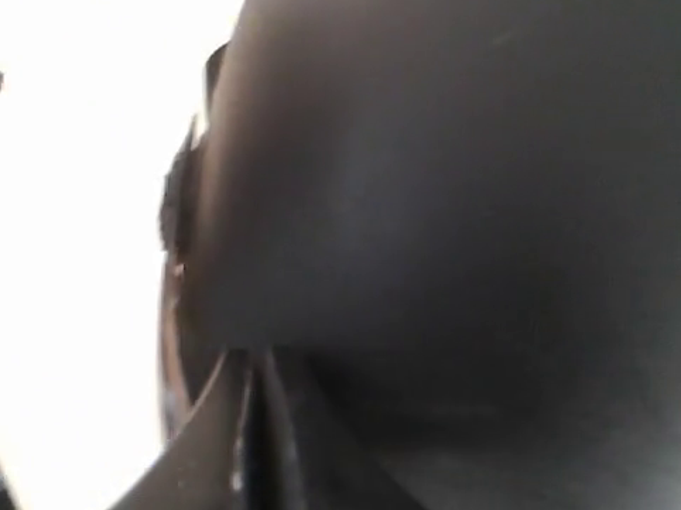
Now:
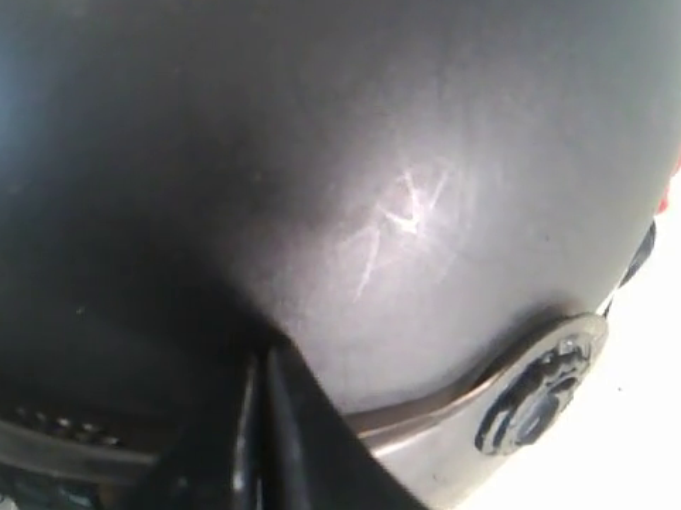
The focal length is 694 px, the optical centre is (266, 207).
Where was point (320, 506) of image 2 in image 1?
on the gripper
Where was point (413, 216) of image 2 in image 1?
out of view
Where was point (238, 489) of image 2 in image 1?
on the gripper
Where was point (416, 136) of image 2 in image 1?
out of view
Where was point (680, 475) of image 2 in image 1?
out of view
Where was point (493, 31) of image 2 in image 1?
out of view
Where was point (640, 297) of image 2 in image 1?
out of view
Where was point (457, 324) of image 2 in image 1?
out of view
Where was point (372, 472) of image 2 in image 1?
on the gripper
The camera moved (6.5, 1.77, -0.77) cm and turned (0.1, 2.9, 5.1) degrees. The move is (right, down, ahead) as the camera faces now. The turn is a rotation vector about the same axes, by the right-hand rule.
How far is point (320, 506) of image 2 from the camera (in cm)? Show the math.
In image 1: it moves with the camera, so can't triangulate
Depth by eye ≈ 7.1 cm
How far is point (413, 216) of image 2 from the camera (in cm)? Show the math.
In image 1: out of view, so can't triangulate
Depth by eye ≈ 12.1 cm
